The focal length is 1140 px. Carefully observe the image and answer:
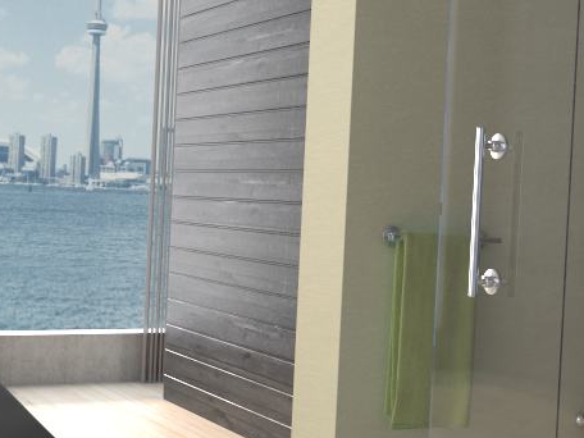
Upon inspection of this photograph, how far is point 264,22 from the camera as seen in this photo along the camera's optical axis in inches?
190

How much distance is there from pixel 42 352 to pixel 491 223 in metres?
4.33

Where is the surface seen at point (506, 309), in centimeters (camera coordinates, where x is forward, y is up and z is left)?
(197, -16, -37)

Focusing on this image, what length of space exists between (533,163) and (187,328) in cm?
371

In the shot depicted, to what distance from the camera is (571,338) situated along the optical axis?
1814 millimetres

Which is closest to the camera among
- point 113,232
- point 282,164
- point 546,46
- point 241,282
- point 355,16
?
point 546,46

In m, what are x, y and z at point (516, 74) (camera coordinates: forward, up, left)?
(1.96, 0.25, -0.39)

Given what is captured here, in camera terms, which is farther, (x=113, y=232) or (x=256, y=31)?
(x=113, y=232)

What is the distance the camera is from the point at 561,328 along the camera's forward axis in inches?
72.3

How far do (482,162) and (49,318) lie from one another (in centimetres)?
3432

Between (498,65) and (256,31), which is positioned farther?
(256,31)

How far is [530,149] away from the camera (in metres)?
1.92

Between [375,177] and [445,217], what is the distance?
1.11 ft

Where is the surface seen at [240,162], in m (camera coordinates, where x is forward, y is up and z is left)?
(4.99, 0.25, 0.22)

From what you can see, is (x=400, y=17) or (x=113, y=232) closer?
(x=400, y=17)

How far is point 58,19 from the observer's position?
35.1 meters

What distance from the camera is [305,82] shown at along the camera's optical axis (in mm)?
4476

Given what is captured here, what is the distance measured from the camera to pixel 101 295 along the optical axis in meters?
35.2

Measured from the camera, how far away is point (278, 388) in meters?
4.60

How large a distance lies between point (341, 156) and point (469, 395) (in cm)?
64

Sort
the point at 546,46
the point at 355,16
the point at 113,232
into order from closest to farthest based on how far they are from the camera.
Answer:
the point at 546,46 → the point at 355,16 → the point at 113,232

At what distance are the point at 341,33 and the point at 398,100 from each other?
0.19 metres

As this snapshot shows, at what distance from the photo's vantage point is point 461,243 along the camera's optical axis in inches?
82.2
